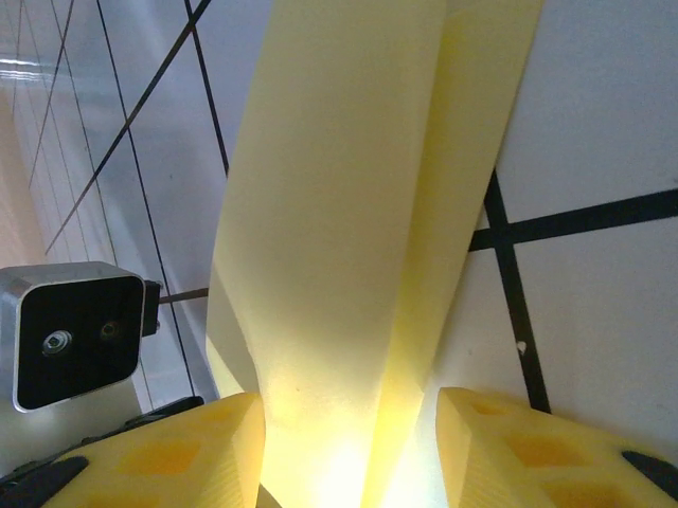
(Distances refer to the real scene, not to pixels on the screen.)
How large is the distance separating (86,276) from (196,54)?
9.1 cm

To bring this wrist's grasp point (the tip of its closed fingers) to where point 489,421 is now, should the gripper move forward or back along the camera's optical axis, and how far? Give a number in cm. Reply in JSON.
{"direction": "back", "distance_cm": 2.0}

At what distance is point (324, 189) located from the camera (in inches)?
4.21

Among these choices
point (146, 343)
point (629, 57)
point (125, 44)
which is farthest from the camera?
point (146, 343)

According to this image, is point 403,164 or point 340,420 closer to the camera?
point 403,164

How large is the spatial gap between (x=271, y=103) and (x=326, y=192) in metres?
0.033

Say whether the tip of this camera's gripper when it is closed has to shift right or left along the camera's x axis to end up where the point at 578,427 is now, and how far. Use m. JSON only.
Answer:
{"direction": "right", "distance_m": 0.039}

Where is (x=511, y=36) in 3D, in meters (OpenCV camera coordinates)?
(0.030, -0.039, 0.072)

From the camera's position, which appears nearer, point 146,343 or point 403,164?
point 403,164

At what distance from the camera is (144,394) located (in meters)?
0.319

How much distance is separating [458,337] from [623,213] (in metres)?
0.041

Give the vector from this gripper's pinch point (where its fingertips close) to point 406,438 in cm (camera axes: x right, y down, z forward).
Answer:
(1.6, 1.3, 1.7)

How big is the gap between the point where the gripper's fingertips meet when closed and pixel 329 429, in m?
0.030

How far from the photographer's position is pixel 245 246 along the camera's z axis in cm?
13.7

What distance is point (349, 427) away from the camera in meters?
0.115

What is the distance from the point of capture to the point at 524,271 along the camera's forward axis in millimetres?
78

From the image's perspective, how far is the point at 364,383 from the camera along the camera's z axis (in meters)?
0.109

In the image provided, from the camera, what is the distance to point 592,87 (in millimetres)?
64

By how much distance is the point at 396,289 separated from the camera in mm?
98

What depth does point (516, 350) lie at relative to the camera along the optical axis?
82 mm

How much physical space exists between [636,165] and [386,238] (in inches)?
1.96

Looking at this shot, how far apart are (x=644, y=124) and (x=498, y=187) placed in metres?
0.024

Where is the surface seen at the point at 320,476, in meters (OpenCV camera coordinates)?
(-0.005, 0.066, 0.125)

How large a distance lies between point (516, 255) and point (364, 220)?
3.6 centimetres

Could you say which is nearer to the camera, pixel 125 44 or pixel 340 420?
pixel 340 420

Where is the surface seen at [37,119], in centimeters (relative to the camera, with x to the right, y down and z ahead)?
(-32.4, -15.0, 44.6)

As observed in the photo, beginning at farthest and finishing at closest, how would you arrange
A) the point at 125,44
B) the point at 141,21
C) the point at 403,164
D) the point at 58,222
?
1. the point at 58,222
2. the point at 125,44
3. the point at 141,21
4. the point at 403,164
